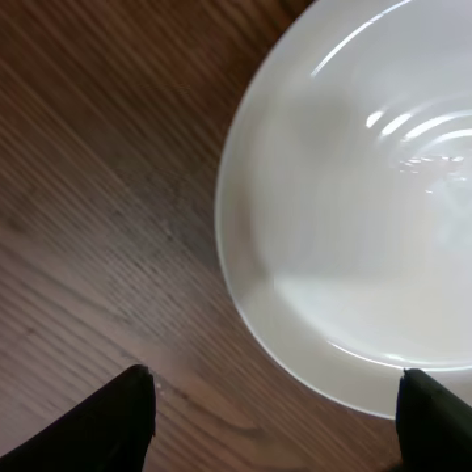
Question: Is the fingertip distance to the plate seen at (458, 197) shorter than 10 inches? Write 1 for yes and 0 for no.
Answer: 1

